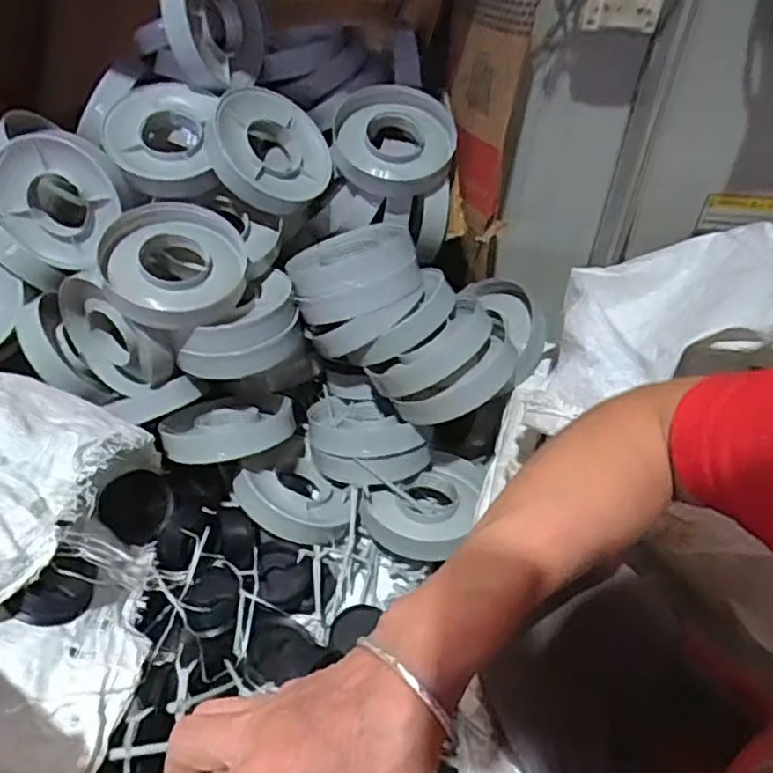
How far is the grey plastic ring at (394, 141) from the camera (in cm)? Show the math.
Edge pixels: (331, 142), (457, 141)
True size ≈ 16.4 cm
Apparent size = sqrt((457 - 331)^2 + (142 - 141)^2) = 126 px
Focal length ≈ 660 px
Distance = focal length * true size / apparent size = 660 * 16.4 / 126 = 85.9 cm
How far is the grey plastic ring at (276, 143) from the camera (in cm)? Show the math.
Edge pixels: (267, 89), (267, 214)
True size ≈ 15.5 cm
Apparent size = 214 - 89 = 125 px
Distance = focal length * true size / apparent size = 660 * 15.5 / 125 = 81.8 cm
